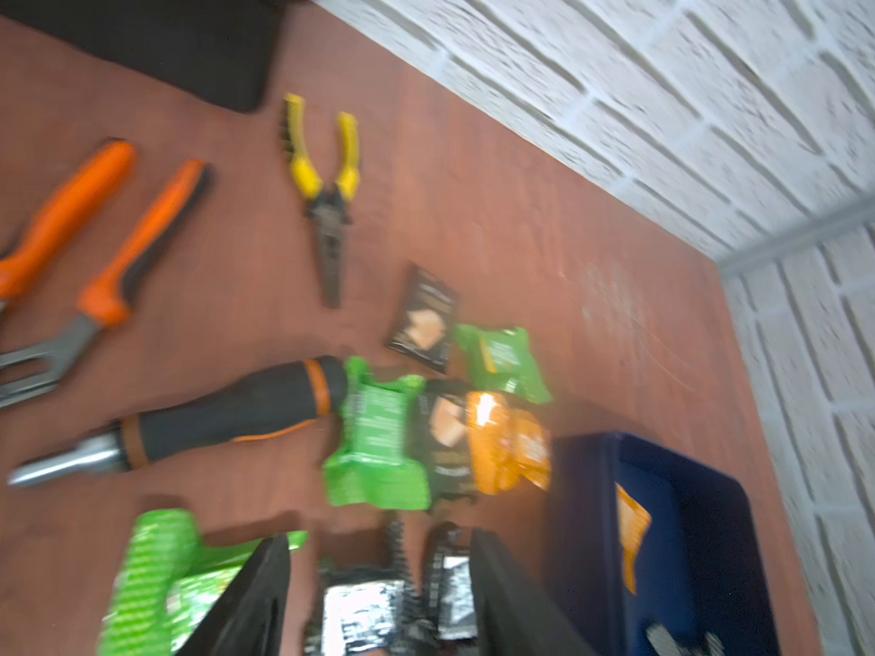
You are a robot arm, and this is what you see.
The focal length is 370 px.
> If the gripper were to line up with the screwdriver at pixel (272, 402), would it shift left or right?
Left
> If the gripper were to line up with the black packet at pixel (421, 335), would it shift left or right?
Right
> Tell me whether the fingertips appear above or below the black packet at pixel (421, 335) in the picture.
Below
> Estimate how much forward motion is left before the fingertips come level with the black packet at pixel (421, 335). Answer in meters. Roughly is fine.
0.18 m
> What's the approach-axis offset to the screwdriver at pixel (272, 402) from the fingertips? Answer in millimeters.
94 mm
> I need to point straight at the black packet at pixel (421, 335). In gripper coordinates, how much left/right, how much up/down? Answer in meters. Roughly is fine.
0.03 m right, then 0.04 m down
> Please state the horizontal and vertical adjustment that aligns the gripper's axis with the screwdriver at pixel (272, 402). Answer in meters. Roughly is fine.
0.06 m left, then 0.03 m down
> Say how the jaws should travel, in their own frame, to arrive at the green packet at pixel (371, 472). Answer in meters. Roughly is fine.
0.01 m left, then 0.08 m down, then 0.10 m forward
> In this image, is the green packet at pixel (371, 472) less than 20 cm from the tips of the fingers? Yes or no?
Yes
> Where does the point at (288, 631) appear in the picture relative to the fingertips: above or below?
Below
